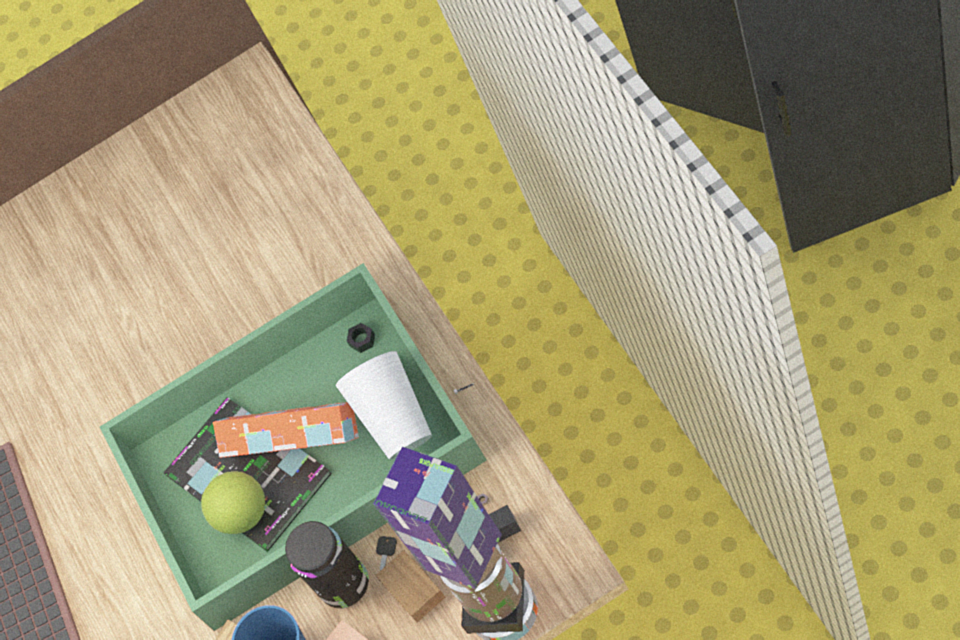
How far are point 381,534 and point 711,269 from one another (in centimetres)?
56.4

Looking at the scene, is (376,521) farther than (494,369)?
No

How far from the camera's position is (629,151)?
7.449ft

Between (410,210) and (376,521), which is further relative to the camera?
(410,210)

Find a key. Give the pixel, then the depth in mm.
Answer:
(385, 548), 2483 mm

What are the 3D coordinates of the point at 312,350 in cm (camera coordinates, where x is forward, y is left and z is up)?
(263.9, 22.0, -4.0)

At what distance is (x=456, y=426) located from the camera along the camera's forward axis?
253.6 centimetres

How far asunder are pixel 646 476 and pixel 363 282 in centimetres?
97.6

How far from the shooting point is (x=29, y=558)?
2.587 meters

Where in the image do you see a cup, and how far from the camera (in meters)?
(386, 403), 2.445 meters

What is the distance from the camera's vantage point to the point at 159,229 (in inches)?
109.96

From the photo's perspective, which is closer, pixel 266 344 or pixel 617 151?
pixel 617 151

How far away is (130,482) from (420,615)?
0.413 meters

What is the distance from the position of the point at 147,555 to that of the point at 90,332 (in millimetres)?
352

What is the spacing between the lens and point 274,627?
242.0 centimetres

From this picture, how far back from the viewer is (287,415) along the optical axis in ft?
8.210

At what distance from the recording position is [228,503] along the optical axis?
97.09 inches

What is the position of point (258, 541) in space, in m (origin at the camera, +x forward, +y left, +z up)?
(2.517, 0.278, -0.278)

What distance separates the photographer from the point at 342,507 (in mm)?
2523
